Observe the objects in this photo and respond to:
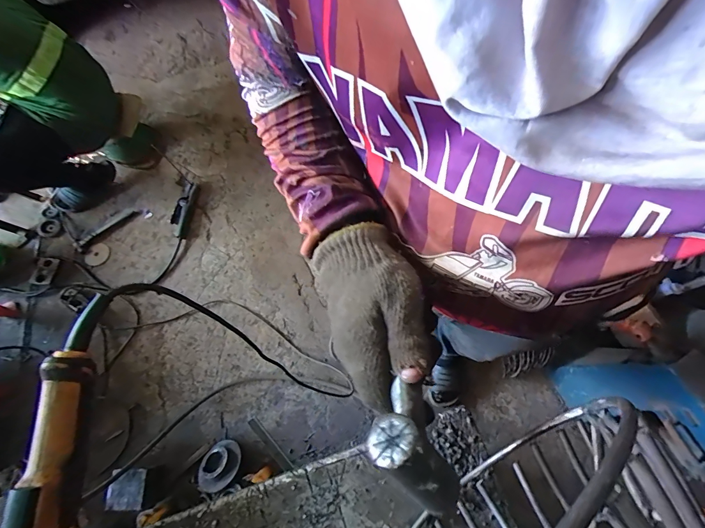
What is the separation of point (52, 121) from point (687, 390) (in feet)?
5.663

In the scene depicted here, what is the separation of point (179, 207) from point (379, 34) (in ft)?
4.389

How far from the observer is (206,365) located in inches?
46.66

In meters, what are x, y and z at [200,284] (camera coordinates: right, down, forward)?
(-0.539, 0.073, 1.291)

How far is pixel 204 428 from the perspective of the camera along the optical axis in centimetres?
111.3

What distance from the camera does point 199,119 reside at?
150.3 cm

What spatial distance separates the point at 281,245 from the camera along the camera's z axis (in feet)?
4.362

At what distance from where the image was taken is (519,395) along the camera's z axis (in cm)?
115.0

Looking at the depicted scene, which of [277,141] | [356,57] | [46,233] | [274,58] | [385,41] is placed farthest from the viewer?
[46,233]

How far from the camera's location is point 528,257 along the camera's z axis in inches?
9.69

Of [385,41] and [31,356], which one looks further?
[31,356]

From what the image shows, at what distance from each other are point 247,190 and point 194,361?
2.119 ft

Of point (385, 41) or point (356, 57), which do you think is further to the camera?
point (356, 57)

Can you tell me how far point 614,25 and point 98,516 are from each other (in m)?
1.305

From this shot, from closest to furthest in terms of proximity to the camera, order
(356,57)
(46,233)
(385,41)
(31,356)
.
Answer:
1. (385,41)
2. (356,57)
3. (31,356)
4. (46,233)

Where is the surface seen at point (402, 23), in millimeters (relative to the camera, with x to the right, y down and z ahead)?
(25, -119, 180)

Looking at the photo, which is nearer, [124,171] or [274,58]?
[274,58]

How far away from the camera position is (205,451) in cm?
109.2

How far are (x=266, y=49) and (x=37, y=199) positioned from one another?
146.8 centimetres

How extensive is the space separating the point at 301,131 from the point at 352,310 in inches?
6.55

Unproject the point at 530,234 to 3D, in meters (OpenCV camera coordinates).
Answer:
(0.114, -0.019, 0.232)

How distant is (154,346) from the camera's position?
1184mm

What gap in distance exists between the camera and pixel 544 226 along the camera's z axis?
8.90 inches
